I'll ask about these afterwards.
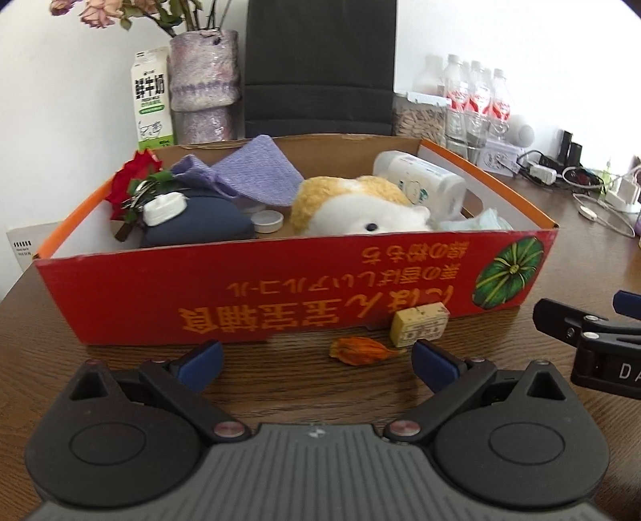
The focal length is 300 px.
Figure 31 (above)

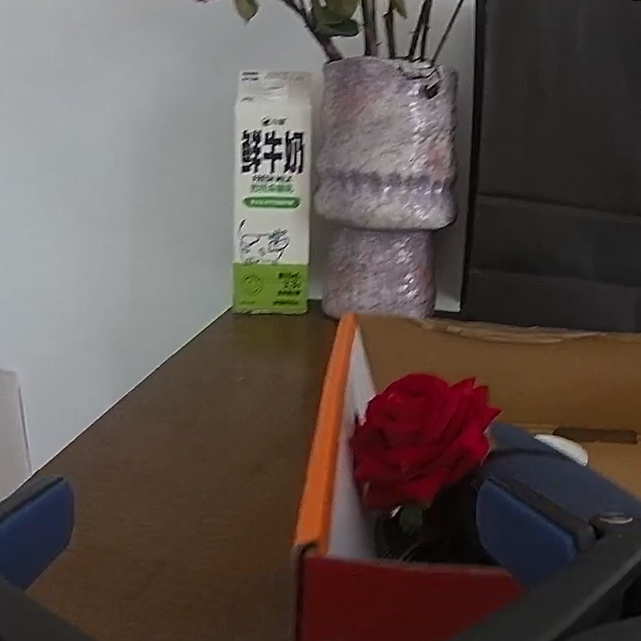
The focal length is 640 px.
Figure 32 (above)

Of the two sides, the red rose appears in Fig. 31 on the left.
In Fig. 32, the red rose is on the right.
